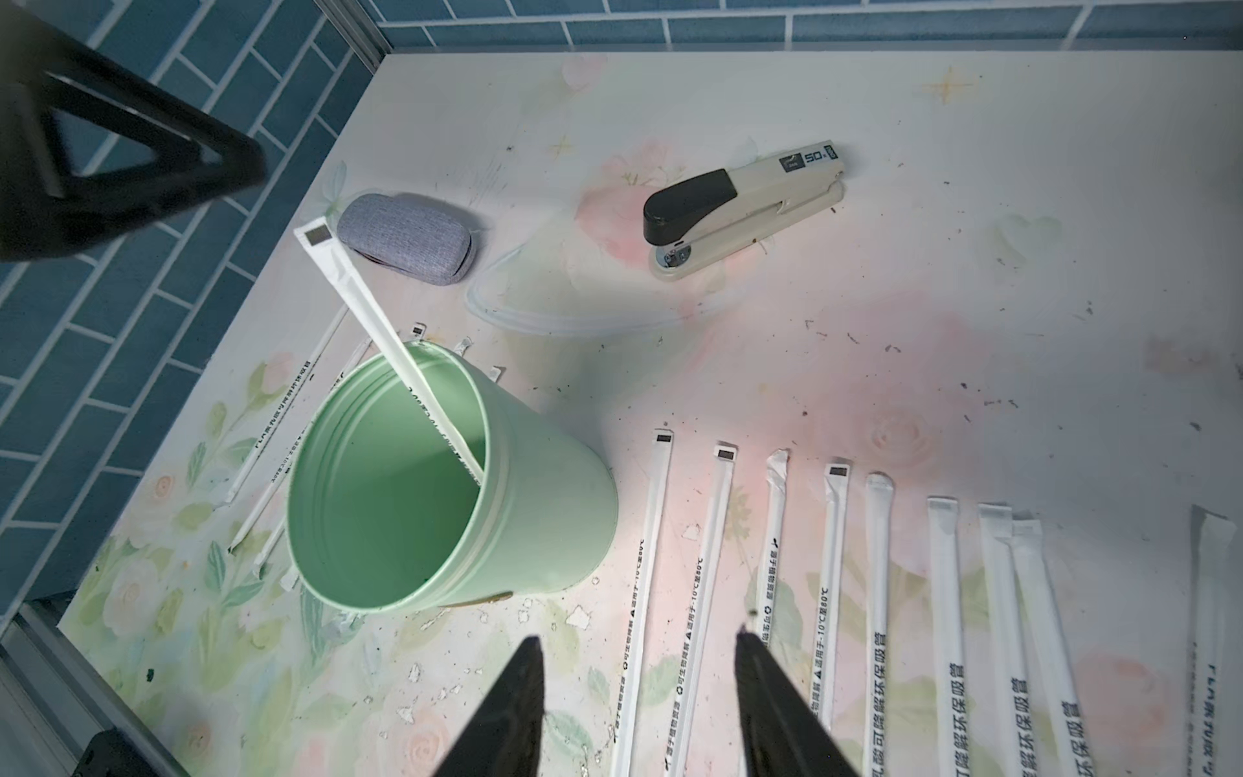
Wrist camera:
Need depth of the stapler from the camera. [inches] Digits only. 12
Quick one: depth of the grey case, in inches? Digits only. 16
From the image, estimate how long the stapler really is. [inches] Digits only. 6
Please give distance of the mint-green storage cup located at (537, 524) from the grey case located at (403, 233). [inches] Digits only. 13
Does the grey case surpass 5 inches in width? No.
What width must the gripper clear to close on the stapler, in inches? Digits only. 2
